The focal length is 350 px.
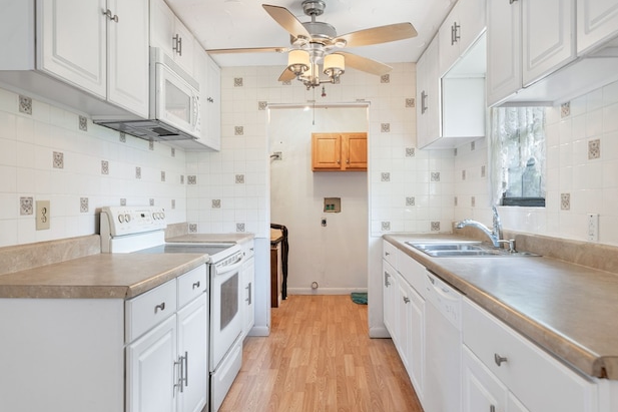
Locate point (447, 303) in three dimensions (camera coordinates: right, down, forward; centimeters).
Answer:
(54, 38, 135)

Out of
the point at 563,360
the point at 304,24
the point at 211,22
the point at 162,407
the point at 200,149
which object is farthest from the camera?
the point at 200,149

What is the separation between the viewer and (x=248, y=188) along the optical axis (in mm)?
3075

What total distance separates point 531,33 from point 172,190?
252 centimetres

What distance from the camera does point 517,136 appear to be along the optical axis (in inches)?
81.3

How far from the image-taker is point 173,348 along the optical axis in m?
1.45

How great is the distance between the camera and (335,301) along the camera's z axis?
4.17m

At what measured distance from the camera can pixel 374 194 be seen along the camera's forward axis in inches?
119

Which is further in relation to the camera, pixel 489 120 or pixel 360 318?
pixel 360 318

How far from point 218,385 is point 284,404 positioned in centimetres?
40

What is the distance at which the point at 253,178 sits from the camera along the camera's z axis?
10.1ft

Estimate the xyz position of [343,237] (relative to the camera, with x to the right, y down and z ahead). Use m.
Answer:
(0.44, 0.40, 4.49)

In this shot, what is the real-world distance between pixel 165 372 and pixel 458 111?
91.1 inches

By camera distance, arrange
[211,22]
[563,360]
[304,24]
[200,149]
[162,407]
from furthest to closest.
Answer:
[200,149] > [211,22] > [304,24] > [162,407] > [563,360]

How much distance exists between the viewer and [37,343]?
3.67 ft

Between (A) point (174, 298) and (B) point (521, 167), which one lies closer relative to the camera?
(A) point (174, 298)

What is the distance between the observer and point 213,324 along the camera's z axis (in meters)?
1.92

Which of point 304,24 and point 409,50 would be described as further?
point 409,50

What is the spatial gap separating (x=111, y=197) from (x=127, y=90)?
68 cm

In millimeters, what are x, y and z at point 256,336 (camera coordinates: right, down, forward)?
(-454, 1138, 3047)

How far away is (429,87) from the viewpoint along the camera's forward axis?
2.64 m

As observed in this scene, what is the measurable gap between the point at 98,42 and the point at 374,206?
2235mm

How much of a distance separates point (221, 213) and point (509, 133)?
227cm
